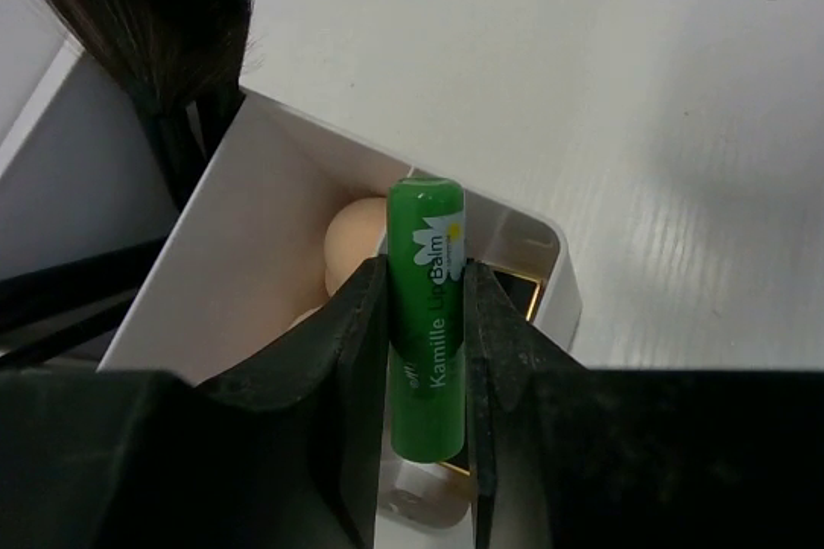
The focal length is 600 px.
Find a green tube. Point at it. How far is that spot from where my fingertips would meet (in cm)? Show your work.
Where the fingertips would meet: pixel (430, 274), depth: about 14.9 cm
Green tube: pixel (426, 207), depth: about 13.0 cm
Ahead = object depth - fingertip depth = 13.0 - 14.9 = -1.9 cm
Right of the fingertips: about 0.0 cm
Down from the fingertips: about -1.7 cm
Straight-line distance = sqrt(ahead^2 + right^2 + down^2) = sqrt((-1.9)^2 + 0.0^2 + (-1.7)^2) = 2.5 cm
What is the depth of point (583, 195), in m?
0.258
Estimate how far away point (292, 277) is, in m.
0.219
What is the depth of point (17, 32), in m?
0.382
